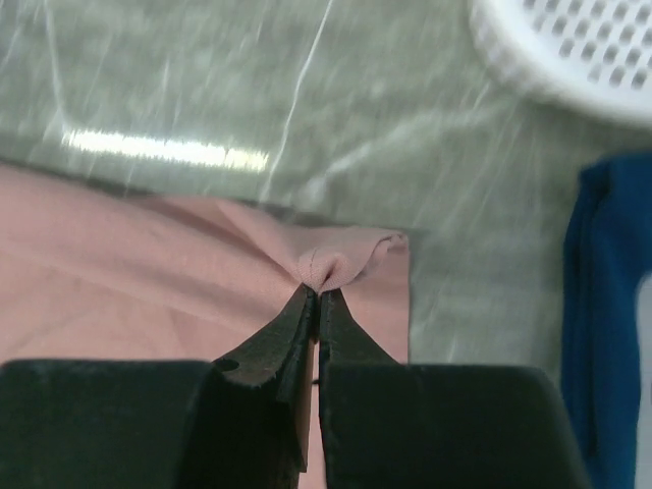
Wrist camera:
how far between the blue t-shirt at 611,306 and the white perforated basket at 571,51
I need it in centimetres.
=> 13.7 centimetres.
How far does the point at 416,65 sit from the point at 250,183? I need it in centimetres.
=> 11.5 centimetres.
Could you estimate how far the point at 139,16 is from the camera? I need it in centimetres.
=> 22.2 centimetres.
Depth estimate for the white perforated basket at 571,51, please. I need it in centimetres.
=> 21.3 centimetres.
Which of the point at 120,462 and the point at 101,250 is at the front, depth-wise?
=> The point at 120,462.
From the camera, how far is the blue t-shirt at 611,306? I need it in centimetres.
=> 20.7 centimetres.
please estimate depth for the point at 250,183
I need it in centimetres.
=> 23.3 centimetres.
Camera-to-point at 305,71 range? I need it in centimetres.
=> 22.3 centimetres.
